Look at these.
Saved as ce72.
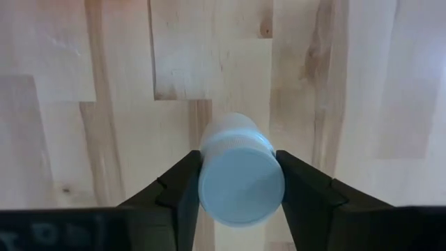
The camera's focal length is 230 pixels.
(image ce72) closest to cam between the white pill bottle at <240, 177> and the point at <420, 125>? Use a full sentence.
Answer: Of the white pill bottle at <240, 177> and the point at <420, 125>, nearest the camera position is the white pill bottle at <240, 177>.
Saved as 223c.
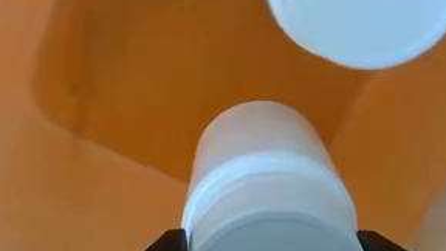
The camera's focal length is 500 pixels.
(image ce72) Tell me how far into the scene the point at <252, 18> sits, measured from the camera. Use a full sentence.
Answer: The distance from the camera to the point at <252, 18> is 0.162 m.
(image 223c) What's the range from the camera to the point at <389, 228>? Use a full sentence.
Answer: Seen from the camera, the point at <389, 228> lies at a depth of 0.208 m.
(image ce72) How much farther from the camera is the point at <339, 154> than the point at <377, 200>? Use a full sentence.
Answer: Behind the point at <377, 200>, at a greater camera distance, sits the point at <339, 154>, by 0.127 m.
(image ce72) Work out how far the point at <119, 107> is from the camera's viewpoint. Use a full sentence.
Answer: The point at <119, 107> appears at a camera distance of 0.173 m.
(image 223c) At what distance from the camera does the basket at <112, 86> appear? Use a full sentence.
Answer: The basket at <112, 86> is at a depth of 0.200 m.
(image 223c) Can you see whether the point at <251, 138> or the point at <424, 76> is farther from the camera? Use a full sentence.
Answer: Of the point at <251, 138> and the point at <424, 76>, the one with the larger depth is the point at <424, 76>.
